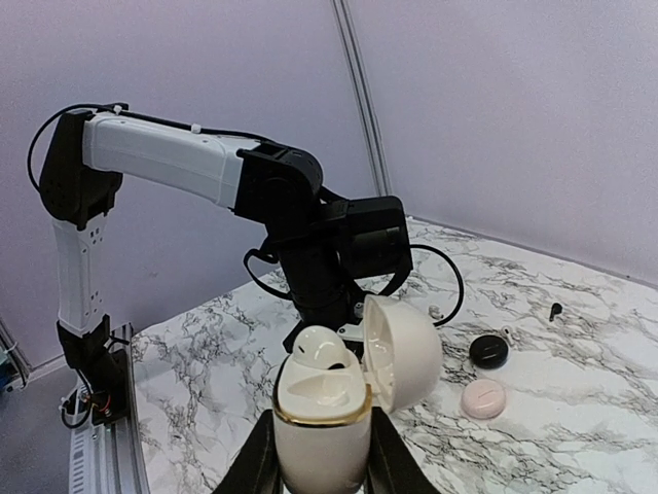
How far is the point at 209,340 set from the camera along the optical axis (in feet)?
1.922

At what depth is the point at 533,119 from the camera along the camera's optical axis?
0.509 meters

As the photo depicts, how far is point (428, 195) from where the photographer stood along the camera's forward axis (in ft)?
2.717

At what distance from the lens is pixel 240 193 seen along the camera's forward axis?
0.297m

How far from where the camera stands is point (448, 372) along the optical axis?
39.2 cm

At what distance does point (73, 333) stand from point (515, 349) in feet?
2.006

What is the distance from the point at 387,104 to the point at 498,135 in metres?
0.325

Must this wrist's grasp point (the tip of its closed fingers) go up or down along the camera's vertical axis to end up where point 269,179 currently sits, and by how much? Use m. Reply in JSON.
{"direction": "up", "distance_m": 0.105}

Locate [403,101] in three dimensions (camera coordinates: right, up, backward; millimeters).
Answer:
(197, 335, -772)

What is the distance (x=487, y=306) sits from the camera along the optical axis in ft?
1.582

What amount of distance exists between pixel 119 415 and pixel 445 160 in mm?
788

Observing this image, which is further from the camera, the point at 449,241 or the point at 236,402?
the point at 449,241

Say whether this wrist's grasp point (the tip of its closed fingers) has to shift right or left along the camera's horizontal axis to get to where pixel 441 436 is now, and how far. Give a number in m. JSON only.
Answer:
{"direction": "right", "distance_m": 0.123}

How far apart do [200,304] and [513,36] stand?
842 mm

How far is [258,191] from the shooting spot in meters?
0.294

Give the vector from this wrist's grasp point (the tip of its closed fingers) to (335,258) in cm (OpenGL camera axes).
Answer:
(1.4, 3.8, -24.0)

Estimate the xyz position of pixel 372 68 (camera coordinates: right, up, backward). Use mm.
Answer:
(134, 442, -812)

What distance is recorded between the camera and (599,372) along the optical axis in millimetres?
302

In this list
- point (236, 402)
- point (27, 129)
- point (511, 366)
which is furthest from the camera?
point (27, 129)

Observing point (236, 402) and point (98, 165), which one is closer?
point (98, 165)

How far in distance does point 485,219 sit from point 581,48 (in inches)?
15.82

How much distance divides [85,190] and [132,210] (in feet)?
1.193

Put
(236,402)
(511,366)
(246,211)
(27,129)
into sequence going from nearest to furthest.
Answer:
(246,211), (511,366), (236,402), (27,129)

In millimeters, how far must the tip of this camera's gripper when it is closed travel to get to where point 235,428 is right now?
357

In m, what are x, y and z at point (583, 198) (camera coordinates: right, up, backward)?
(0.441, 0.077, -0.476)

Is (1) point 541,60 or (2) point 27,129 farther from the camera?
(2) point 27,129

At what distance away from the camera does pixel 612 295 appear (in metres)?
0.398
